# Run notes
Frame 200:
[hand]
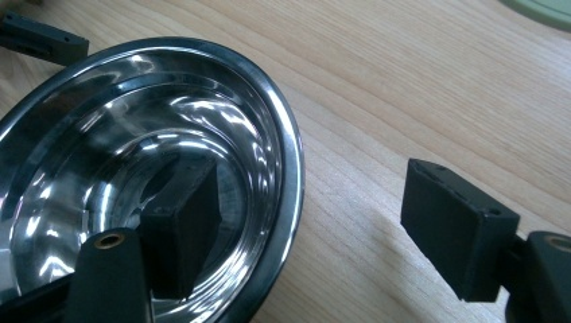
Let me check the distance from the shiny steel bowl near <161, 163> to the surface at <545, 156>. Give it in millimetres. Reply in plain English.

Taking depth into account, the shiny steel bowl near <161, 163> and the surface at <545, 156> are 179 millimetres apart.

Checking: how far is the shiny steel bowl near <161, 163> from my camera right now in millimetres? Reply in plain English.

The shiny steel bowl near <161, 163> appears at a camera distance of 145 millimetres.

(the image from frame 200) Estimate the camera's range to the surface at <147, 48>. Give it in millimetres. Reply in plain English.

Relative to the camera, the surface at <147, 48> sits at a depth of 127 millimetres.

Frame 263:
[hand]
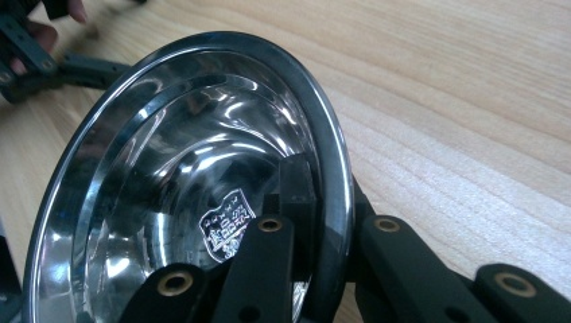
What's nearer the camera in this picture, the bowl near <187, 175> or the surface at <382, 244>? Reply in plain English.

Depth-wise, of the bowl near <187, 175> and the surface at <382, 244>, the nearer is the surface at <382, 244>.

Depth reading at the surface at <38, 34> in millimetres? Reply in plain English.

The camera is separated from the surface at <38, 34> by 204 millimetres.

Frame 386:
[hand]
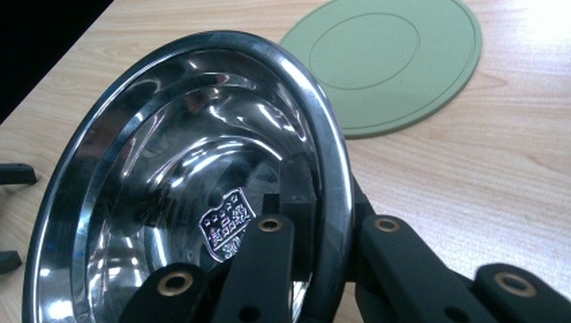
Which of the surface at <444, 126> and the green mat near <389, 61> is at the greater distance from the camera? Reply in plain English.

From the camera's viewpoint, the farther of the surface at <444, 126> and the green mat near <389, 61> is the green mat near <389, 61>.

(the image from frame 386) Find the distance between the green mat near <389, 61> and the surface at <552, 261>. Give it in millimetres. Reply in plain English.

The straight-line distance between the green mat near <389, 61> and the surface at <552, 261> is 151 millimetres.

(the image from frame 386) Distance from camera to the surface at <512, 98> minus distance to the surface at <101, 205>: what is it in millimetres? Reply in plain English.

The front-to-back separation from the surface at <101, 205> back to the surface at <512, 98> is 47 millimetres.

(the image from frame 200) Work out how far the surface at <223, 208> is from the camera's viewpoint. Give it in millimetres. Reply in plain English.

Seen from the camera, the surface at <223, 208> lies at a depth of 131 millimetres.

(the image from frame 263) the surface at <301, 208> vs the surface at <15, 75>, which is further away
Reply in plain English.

Seen from the camera, of the surface at <301, 208> and the surface at <15, 75> the further one is the surface at <15, 75>.

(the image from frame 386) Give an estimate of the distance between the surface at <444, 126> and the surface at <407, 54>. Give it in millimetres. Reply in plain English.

distance from the surface at <444, 126> to the surface at <407, 54> is roughly 65 millimetres

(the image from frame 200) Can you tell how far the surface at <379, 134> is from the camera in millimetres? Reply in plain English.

Looking through the camera, the surface at <379, 134> is about 146 millimetres away.

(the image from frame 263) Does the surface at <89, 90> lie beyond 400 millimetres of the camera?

no

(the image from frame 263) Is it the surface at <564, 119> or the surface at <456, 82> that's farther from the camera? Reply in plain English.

For the surface at <564, 119> versus the surface at <456, 82>, the deeper object is the surface at <456, 82>.

